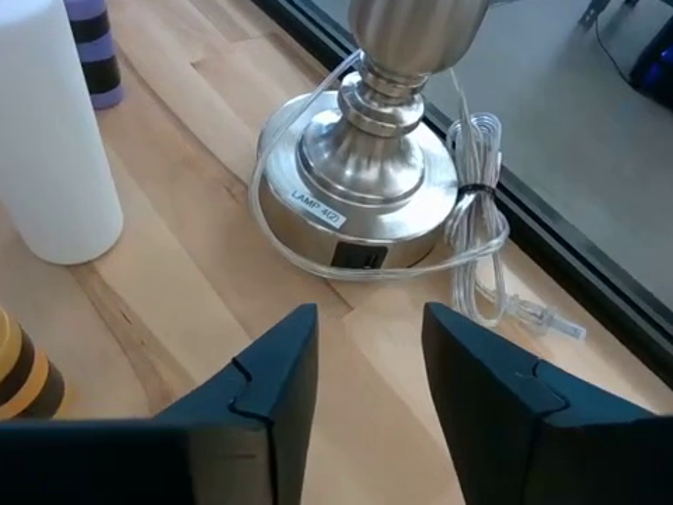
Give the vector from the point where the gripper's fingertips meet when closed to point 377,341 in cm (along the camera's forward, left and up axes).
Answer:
(14.1, -1.2, -3.1)

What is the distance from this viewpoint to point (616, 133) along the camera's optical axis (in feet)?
6.35

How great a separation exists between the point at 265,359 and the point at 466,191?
0.23 metres

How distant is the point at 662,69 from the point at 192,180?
2505mm

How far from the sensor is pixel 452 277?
0.858ft

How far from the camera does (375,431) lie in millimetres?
224

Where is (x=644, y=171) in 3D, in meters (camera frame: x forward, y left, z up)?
(1.823, -1.242, 0.325)

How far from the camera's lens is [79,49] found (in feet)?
0.87

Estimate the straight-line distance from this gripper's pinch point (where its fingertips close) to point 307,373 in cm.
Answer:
2.9

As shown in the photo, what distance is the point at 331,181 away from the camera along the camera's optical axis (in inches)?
9.94

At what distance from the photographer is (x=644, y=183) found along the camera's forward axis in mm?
1782

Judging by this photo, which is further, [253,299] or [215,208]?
[215,208]

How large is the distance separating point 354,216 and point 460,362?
0.565 ft

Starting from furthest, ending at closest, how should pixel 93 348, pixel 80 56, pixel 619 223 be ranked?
pixel 619 223
pixel 80 56
pixel 93 348

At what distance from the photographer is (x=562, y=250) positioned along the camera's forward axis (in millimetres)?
292

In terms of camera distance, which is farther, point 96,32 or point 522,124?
point 522,124

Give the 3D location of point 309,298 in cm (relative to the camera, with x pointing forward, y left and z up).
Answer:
(25.7, 1.5, -2.5)

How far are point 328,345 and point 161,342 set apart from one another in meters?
0.08

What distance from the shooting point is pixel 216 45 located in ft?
1.21

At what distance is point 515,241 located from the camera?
30.9cm

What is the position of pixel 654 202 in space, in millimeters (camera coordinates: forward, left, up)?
(1725, -1213, 190)

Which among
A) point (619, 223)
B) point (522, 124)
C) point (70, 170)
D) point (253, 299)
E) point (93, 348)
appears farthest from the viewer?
point (522, 124)

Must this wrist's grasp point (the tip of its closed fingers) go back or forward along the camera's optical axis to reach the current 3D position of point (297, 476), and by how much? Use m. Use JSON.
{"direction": "back", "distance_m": 0.028}

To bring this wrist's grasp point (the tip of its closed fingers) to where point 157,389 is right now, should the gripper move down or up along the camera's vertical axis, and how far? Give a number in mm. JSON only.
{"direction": "down", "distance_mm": 46}

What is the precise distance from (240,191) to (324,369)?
125 mm

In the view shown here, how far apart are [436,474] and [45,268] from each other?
8.76 inches

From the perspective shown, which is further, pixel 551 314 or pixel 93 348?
pixel 551 314
